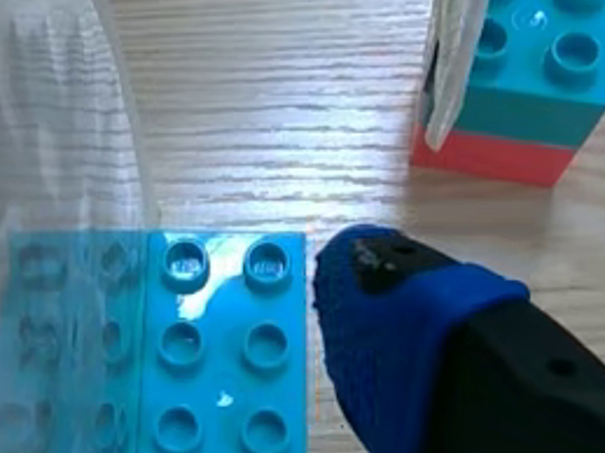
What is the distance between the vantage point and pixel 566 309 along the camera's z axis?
20.6 cm

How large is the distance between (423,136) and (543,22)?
1.51 inches

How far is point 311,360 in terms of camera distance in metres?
0.197

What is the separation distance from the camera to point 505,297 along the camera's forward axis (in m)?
0.107

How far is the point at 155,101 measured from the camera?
221mm

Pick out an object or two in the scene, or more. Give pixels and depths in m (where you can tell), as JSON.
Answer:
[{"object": "teal-and-red brick", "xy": [543, 52], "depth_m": 0.180}, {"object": "teal studded plate", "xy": [227, 426]}]

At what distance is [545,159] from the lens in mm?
202

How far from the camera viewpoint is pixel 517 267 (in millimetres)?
209

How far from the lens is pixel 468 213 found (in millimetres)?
213

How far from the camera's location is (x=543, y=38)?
0.594ft

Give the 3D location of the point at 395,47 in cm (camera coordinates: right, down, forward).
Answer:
(2.2, -4.3, 22.8)

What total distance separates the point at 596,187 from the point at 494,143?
1.26 inches

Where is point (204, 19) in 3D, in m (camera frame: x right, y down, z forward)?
(-0.025, -0.052, 0.229)

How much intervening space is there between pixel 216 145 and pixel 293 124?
1.9 cm
